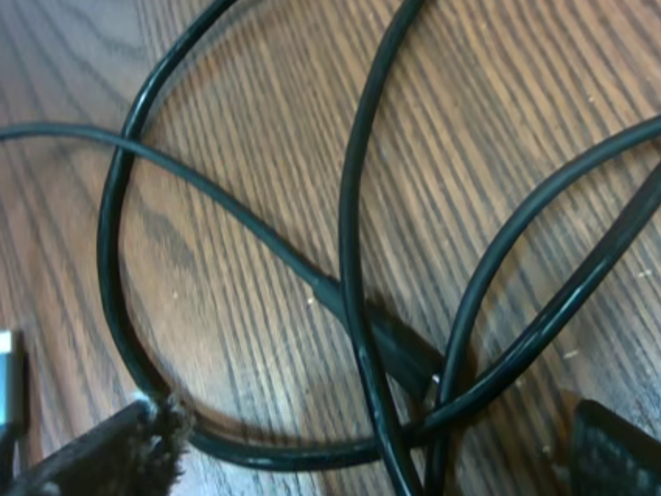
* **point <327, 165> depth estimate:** 135 millimetres
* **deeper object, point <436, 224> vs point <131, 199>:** point <131, 199>
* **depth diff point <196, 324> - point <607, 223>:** 35 millimetres
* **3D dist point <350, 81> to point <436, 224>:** 49 millimetres
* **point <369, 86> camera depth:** 131 millimetres
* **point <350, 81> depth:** 139 millimetres
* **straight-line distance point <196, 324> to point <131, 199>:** 48 millimetres
